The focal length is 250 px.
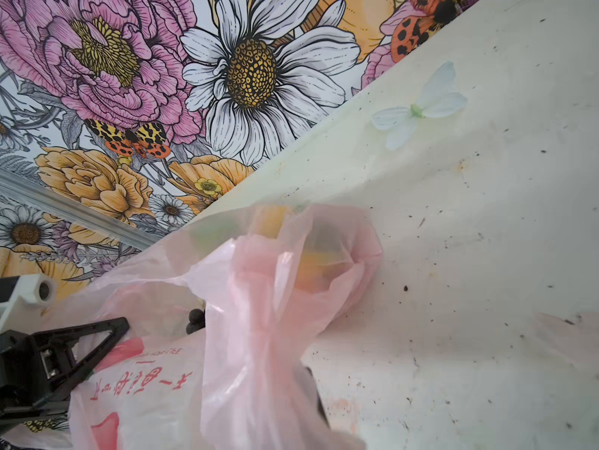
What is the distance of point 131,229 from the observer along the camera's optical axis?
2.574 ft

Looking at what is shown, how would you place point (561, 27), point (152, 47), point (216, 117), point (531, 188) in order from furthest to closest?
point (216, 117), point (152, 47), point (561, 27), point (531, 188)

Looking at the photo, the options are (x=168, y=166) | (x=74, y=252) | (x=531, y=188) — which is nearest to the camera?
(x=531, y=188)

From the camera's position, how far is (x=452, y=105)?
0.280 metres

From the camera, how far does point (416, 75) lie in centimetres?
34.1

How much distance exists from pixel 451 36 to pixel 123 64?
1.574 feet

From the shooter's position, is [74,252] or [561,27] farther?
[74,252]

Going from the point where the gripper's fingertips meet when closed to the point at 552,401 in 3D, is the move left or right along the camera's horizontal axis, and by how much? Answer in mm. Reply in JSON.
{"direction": "right", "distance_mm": 148}

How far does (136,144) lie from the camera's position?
0.535m

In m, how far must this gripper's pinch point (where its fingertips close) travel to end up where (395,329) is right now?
0.155

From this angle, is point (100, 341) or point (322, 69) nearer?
point (100, 341)

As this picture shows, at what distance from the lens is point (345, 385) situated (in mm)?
224

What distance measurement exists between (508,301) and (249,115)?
1.466ft

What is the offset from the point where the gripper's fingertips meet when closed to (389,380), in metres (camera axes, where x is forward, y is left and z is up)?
(0.110, -0.076, -0.064)

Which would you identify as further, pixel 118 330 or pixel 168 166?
pixel 168 166

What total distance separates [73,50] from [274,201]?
0.379 meters

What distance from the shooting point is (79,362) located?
24.9 centimetres

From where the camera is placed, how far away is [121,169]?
1.952 ft

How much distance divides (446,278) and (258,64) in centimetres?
38.4

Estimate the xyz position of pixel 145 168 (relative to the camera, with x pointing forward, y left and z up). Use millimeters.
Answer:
(591, 361, 121)

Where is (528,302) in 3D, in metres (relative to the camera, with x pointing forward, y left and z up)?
(0.168, -0.153, -0.048)

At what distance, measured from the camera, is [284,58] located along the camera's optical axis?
15.56 inches

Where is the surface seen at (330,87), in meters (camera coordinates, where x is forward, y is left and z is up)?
(0.427, -0.051, 0.210)

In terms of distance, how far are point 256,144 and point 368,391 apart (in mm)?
448

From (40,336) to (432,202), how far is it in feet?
1.325

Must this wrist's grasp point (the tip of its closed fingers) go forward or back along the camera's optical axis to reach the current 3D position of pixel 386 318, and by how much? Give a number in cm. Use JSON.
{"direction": "forward", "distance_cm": 13.5}

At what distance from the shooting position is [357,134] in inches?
14.64
